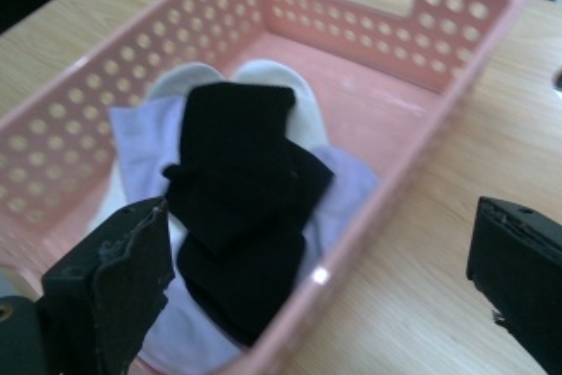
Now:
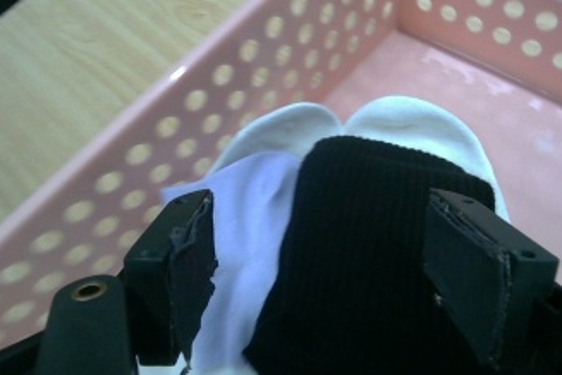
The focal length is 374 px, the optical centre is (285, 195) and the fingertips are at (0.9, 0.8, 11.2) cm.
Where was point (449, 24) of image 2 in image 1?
[306, 27]
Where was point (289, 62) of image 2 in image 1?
[188, 41]
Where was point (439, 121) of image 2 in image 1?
[283, 72]
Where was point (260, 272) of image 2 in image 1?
[171, 158]
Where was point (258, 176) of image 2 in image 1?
[172, 109]
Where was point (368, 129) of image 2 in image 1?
[240, 79]
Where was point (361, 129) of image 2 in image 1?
[236, 79]
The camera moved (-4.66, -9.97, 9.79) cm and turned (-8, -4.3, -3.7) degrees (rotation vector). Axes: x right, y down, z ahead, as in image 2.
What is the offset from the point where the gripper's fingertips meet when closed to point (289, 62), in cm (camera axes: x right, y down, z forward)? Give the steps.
Match in image 1: (188, 41)
Lens distortion: small
Corrected for the turn = (188, 41) rotated by (8, 4.3, 3.7) degrees = (224, -27)
Shift in y = -27 − 62 = -89 px
Pixels from centre = -27 − 195 = -222 px
Depth = (focal length × move down − pixels from centre × move ahead) / shift = (374 × (-9.97) − (-222) × 9.79) / (-89) = (-3728.78 − (-2173.38)) / (-89) = -1555.4 / (-89) = 17.5 cm
Right of the camera = (x − centre x) × depth / focal length = (289 − 285) × 17.5 / 374 = 0.2 cm
Down from the camera = (y − centre y) × depth / focal length = (62 − 195) × 17.5 / 374 = -6.2 cm
From the fingertips = (right, down, depth) − fingertips = (0.2, -6.2, 17.5) − (0.9, 0.8, 11.2) = (-0.7, -7.0, 6.3) cm
If I closed now, would that point be between the fingertips? no
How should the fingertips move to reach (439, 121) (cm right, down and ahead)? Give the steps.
Match in image 1: (283, 72)
Lens distortion: small
Corrected for the turn = (283, 72) rotated by (8, 4.3, 3.7) degrees = (322, 11)
Shift in x = 322 − 439 = -117 px
Pixels from centre = 322 − 285 = 37 px
Depth = (focal length × move right − pixels from centre × move ahead) / shift = (374 × (-4.66) − 37 × 9.79) / (-117) = (-1742.84 − 362.23) / (-117) = -2105.07 / (-117) = 18.0 cm
Right of the camera = (x − centre x) × depth / focal length = (439 − 285) × 18.0 / 374 = 7.4 cm
Down from the camera = (y − centre y) × depth / focal length = (121 − 195) × 18.0 / 374 = -3.6 cm
From the fingertips = (right, down, depth) − fingertips = (7.4, -3.6, 18.0) − (0.9, 0.8, 11.2) = (6.5, -4.4, 6.8) cm
If I closed now, would that point be between the fingertips? no
